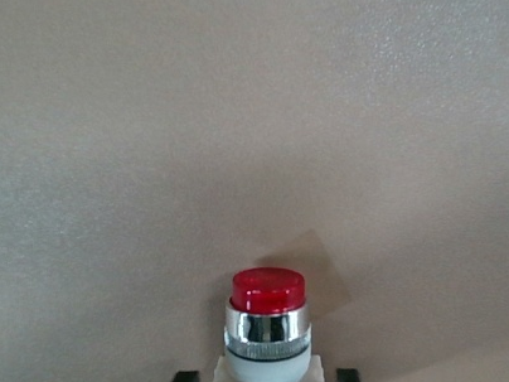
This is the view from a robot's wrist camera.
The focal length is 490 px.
Find the true width of the red button.
Answer: approximately 0.022 metres
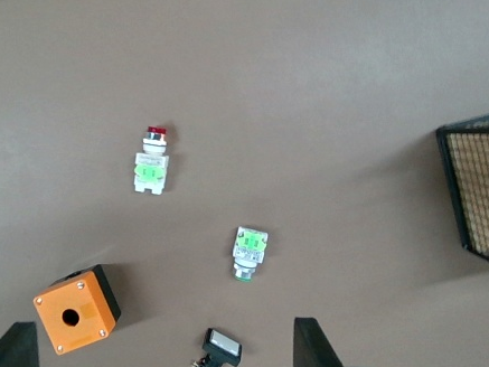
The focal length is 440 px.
Find the true width of the orange box.
Answer: approximately 0.091 metres
